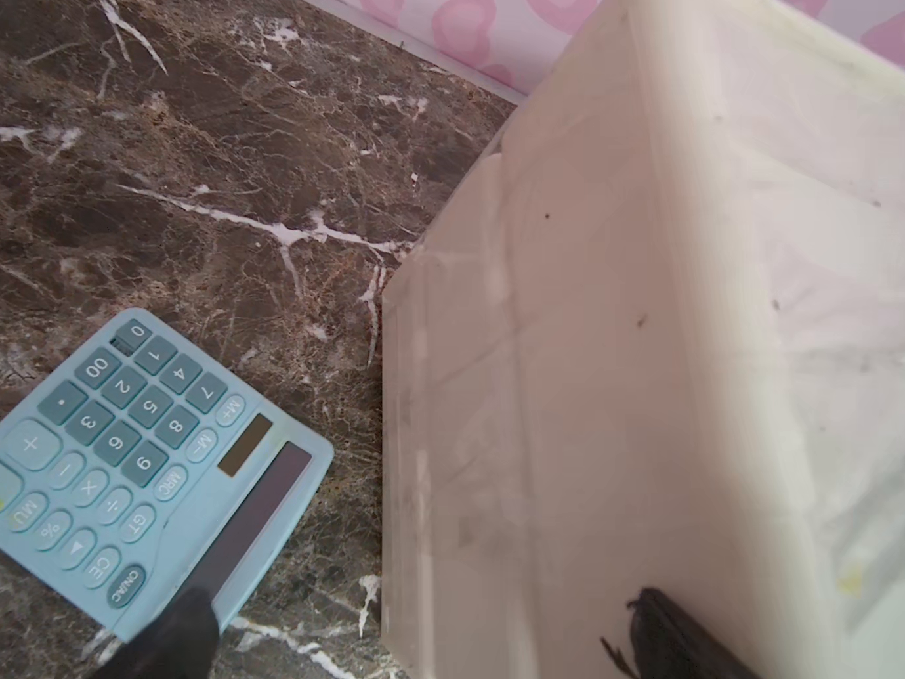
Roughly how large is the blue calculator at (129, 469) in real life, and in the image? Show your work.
True size ≈ 13.5 cm
Opposite edges: (29, 395), (265, 570)
Apparent size = √((265 - 29)² + (570 - 395)²) = 294 px
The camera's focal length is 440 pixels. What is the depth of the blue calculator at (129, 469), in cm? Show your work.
Distance = focal length · true size / apparent size = 440 · 13.5 / 294 = 20.2 cm
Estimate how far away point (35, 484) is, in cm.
20.0
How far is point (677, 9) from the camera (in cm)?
9.9
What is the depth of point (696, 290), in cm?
8.4
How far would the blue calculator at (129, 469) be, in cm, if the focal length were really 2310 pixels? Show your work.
Distance = focal length · true size / apparent size = 2310 · 13.5 / 294 = 106.1 cm
